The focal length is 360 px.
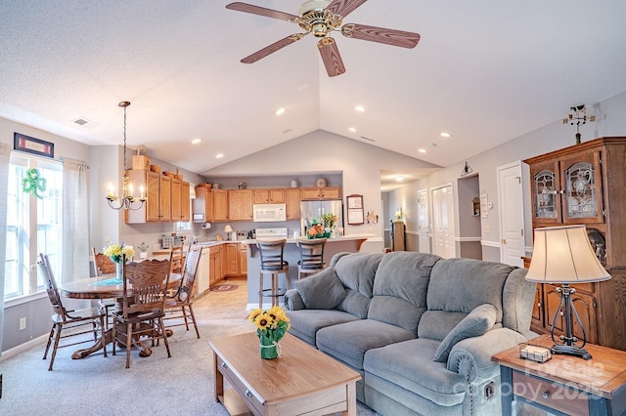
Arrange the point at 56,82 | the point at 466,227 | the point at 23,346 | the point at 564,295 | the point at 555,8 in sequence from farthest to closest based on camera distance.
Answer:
1. the point at 466,227
2. the point at 23,346
3. the point at 56,82
4. the point at 555,8
5. the point at 564,295

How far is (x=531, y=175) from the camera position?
4152 mm

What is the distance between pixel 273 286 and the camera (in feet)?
16.9

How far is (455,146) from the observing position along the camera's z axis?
6.60 meters

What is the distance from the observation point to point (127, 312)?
3.57m

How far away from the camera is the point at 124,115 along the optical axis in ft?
14.6

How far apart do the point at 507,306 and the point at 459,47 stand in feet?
8.50

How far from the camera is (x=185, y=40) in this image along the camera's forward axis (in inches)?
130

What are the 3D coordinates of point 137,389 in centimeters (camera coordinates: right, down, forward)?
(-147, 152, 299)

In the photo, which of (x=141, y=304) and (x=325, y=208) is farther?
(x=325, y=208)

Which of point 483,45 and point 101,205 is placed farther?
point 101,205

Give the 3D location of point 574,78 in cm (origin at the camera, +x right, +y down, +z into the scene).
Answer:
(258, -128, 352)

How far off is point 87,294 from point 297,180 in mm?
6300

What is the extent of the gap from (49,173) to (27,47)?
242cm

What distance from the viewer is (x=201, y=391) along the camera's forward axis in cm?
293

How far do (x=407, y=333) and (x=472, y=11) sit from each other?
9.08 ft

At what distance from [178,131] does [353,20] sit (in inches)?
125

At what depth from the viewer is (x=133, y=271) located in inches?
137

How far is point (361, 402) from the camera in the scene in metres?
2.64

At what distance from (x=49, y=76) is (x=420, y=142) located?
5.82 meters

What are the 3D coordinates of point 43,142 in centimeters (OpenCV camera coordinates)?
(-338, -83, 448)

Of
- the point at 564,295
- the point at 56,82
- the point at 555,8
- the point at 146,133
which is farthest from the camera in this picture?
the point at 146,133
